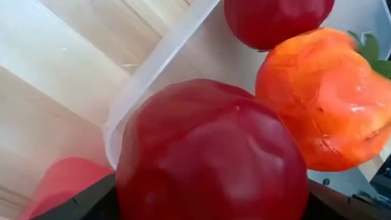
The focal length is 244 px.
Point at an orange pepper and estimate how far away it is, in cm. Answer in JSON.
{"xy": [326, 94], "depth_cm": 11.0}
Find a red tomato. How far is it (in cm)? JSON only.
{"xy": [210, 180], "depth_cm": 6.5}
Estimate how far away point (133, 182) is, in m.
0.07
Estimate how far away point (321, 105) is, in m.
0.11
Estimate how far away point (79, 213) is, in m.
0.07
